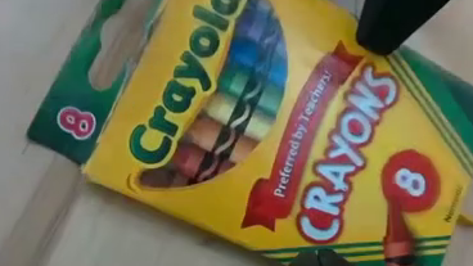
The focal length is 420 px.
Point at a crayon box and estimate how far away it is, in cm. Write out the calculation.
Pixel: (294, 139)
Edge pixels: (141, 56), (463, 195)
Size in pixels = sqrt((463 - 141)^2 + (195 - 56)^2) = 351 px
True size: about 9.1 cm
Distance from the camera = focal length * true size / size in pixels = 420 * 9.1 / 351 = 10.9 cm
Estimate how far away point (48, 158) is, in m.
0.106
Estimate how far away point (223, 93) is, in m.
0.102
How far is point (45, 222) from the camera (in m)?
0.100
